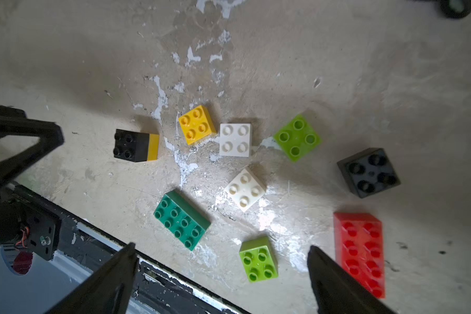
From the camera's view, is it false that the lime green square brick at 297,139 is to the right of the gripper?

no

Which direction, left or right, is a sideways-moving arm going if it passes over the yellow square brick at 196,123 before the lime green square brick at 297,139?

right

